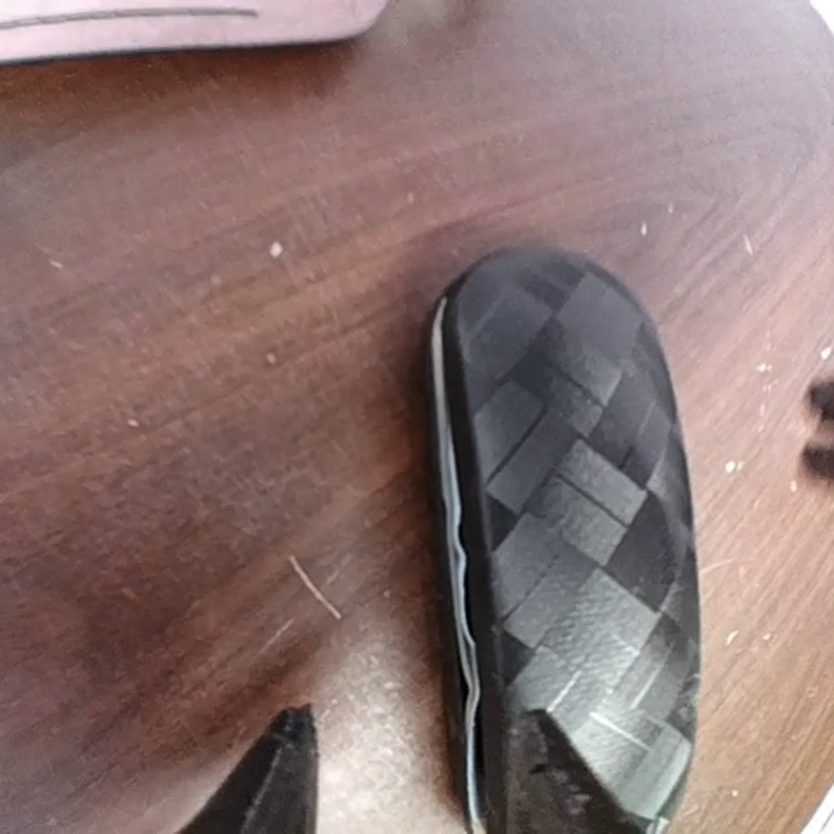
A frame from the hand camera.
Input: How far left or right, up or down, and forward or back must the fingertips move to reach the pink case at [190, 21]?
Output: left: 5.9 cm, up: 13.6 cm, forward: 9.0 cm
